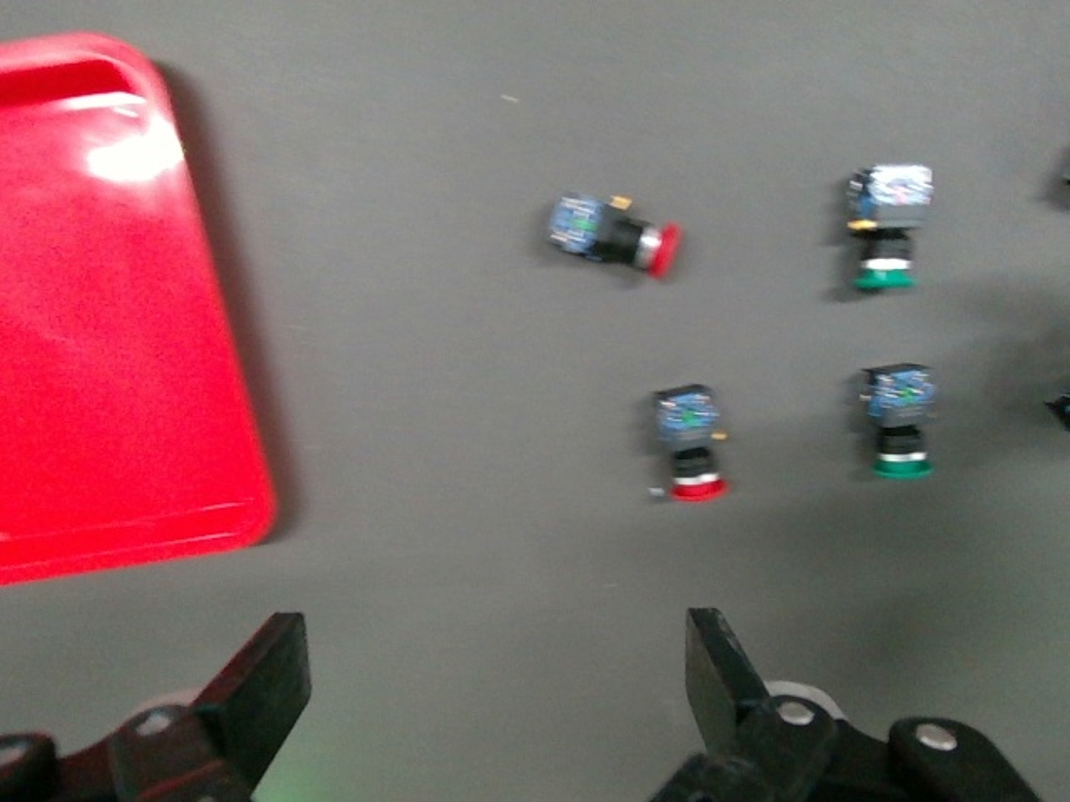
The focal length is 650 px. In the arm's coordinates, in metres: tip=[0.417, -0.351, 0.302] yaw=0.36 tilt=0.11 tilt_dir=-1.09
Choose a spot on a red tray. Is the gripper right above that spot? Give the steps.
Red tray: pixel (131, 458)
Where the gripper would land: (520, 411)
Gap right in the image ~ -0.283 m
Gap up in the image ~ -0.029 m
Image right, in the arm's axes = (cos(yaw), sin(yaw)) = (cos(0.36), sin(0.36)) = (0.936, 0.352)
Image up, in the arm's axes = (-sin(yaw), cos(yaw)) = (-0.352, 0.936)
Move = gap right * image right + gap up * image up = -0.283 * (0.936, 0.352) + (-0.029) * (-0.352, 0.936) = (-0.255, -0.127) m
Target = tip + move = (0.417, -0.351) + (-0.255, -0.127) = (0.162, -0.478) m
Length of the move = sqrt((-0.255)**2 + (-0.127)**2) = 0.285 m
Lined up (within 0.02 m)? 0.285 >= 0.02, so no
